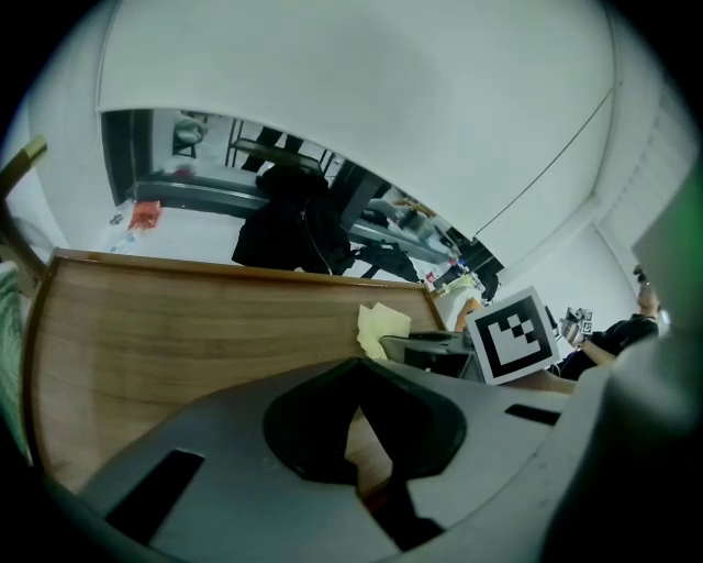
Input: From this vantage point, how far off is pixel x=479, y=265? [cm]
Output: Close to 158cm.
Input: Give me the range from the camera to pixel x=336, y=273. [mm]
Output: That's 626mm.
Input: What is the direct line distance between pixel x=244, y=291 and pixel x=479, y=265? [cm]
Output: About 205cm, straight-line.
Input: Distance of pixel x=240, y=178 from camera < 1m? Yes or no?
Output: yes
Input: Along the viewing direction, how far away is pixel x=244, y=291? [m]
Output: About 0.16m.
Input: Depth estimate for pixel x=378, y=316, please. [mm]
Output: The depth is 236mm.
